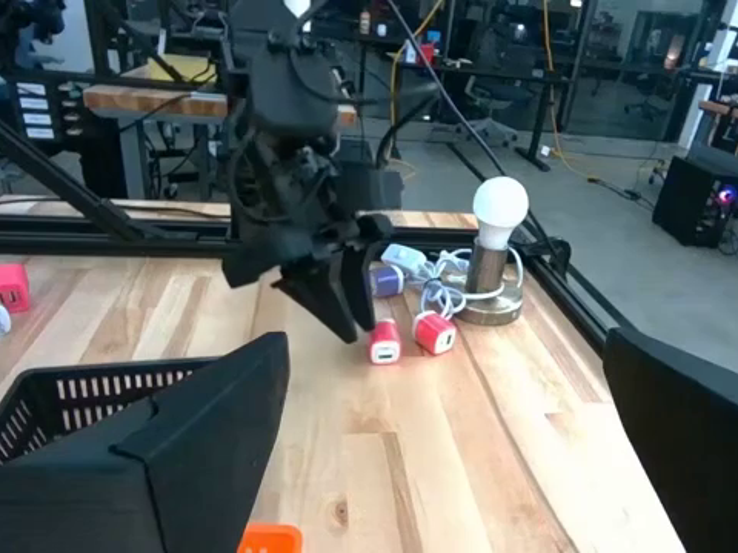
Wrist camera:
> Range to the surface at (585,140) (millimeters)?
Depth: 4662 millimeters.
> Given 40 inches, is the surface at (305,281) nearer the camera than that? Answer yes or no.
Yes
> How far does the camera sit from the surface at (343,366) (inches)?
18.4 inches, roughly.
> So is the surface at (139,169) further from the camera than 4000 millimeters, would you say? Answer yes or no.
No
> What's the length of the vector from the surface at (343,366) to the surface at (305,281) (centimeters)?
Looks like 10.5 centimeters.
